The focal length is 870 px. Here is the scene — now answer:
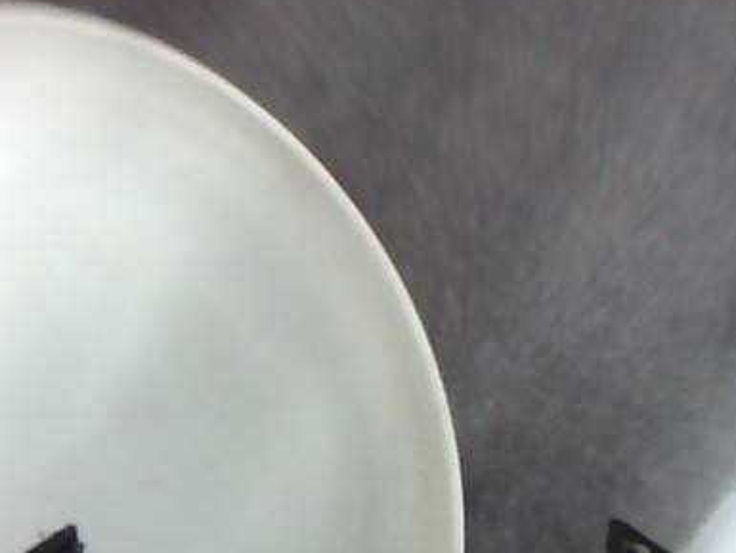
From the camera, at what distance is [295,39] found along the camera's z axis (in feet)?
0.626

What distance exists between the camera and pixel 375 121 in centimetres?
18.7

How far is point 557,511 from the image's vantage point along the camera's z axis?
178 mm

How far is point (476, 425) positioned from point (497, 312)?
2.4cm

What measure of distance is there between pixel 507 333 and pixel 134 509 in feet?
0.309

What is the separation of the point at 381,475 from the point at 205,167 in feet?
0.241

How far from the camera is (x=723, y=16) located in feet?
0.560

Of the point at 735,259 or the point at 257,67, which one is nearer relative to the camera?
the point at 735,259

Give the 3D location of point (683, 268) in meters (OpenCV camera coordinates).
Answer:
(0.062, -0.001, 0.173)

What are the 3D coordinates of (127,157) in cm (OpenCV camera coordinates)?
(-5.3, -2.6, 19.2)

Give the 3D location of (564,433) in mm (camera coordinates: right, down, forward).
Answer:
(40, 32, 178)

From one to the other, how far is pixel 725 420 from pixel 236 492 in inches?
4.05

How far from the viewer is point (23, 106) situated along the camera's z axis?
0.634 feet

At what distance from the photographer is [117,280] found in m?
0.198

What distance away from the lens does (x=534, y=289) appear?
17.9 cm

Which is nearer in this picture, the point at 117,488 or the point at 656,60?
the point at 656,60

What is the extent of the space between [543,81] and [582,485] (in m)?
0.082

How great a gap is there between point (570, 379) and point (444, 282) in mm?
33

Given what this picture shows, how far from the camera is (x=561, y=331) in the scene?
178 millimetres

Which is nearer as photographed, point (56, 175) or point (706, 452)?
point (706, 452)

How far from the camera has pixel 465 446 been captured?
0.598 ft
